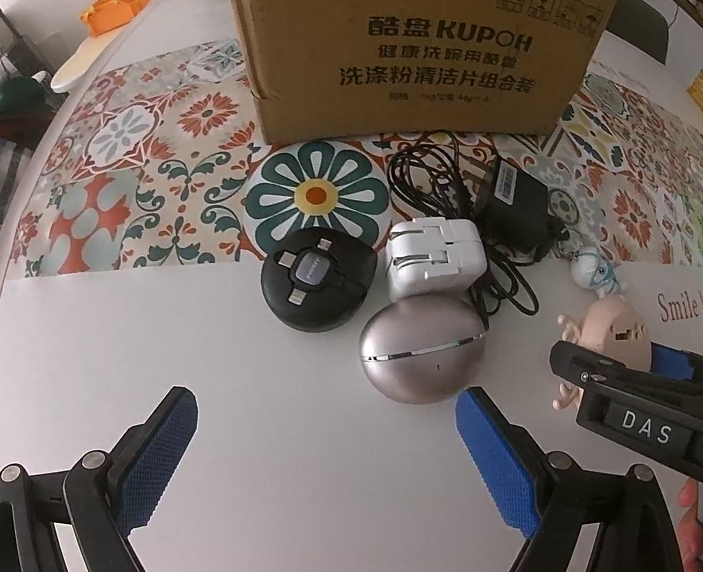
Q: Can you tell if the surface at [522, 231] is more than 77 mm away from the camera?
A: yes
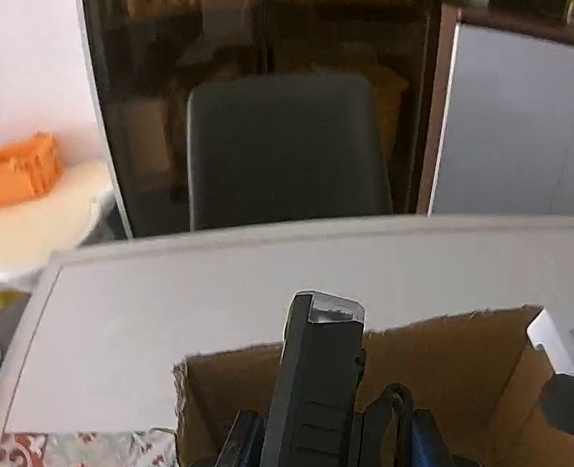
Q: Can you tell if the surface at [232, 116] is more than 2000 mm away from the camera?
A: no
